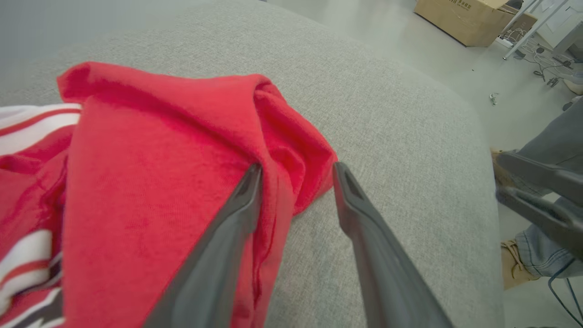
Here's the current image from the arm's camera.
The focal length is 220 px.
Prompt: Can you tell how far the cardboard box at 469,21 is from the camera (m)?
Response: 1.548

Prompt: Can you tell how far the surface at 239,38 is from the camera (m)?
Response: 0.274

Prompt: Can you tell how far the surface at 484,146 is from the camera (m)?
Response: 0.287

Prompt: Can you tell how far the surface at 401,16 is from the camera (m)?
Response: 1.784

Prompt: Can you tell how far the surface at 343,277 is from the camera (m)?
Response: 0.130

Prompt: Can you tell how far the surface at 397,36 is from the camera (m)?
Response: 1.489

